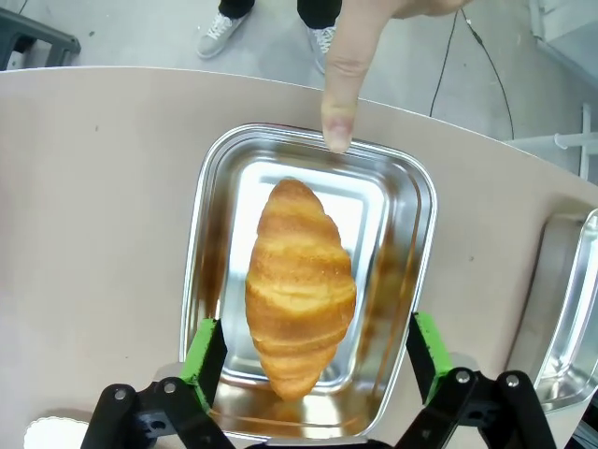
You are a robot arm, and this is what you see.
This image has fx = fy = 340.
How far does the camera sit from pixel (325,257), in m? approximately 0.188 m
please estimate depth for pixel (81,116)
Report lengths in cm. approximately 20.3 cm
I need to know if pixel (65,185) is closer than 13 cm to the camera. nope
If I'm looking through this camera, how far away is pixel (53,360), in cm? approximately 22.4 cm
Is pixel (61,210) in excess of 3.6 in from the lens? yep
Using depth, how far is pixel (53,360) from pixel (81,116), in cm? approximately 20.6 cm
